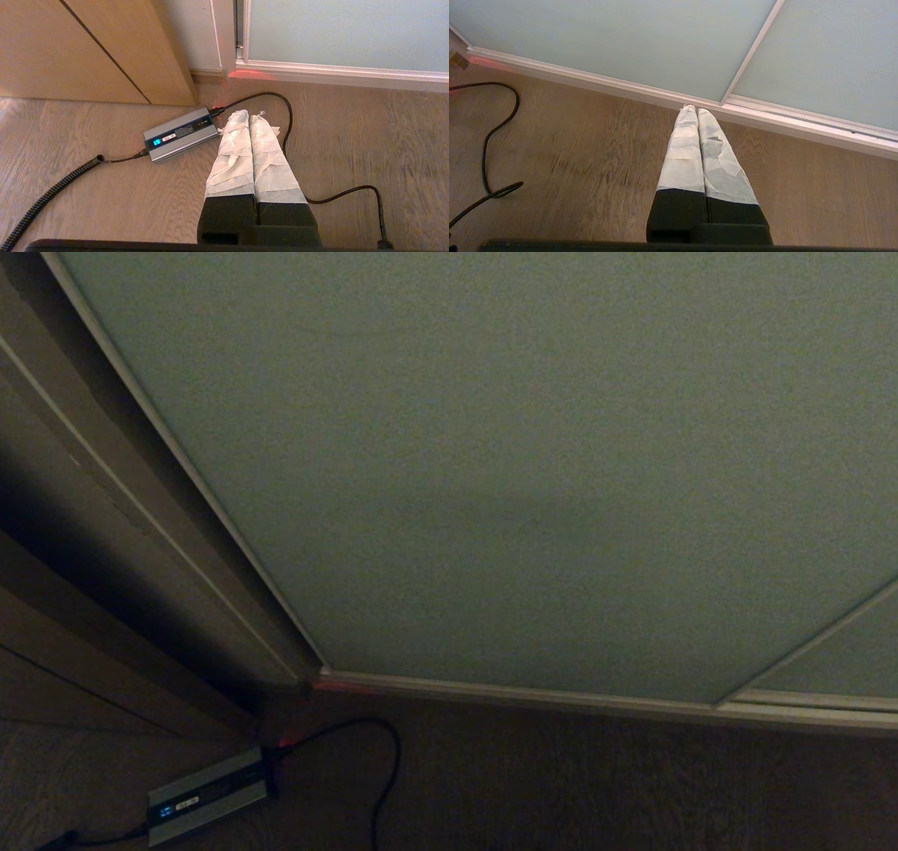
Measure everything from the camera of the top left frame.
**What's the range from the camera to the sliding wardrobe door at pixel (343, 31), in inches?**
~24 inches.

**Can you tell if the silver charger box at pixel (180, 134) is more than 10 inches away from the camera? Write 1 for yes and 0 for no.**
1

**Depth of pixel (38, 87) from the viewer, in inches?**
~29 inches.

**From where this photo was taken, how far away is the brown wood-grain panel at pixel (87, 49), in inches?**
~20 inches.

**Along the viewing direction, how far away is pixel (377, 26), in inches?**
~23 inches.

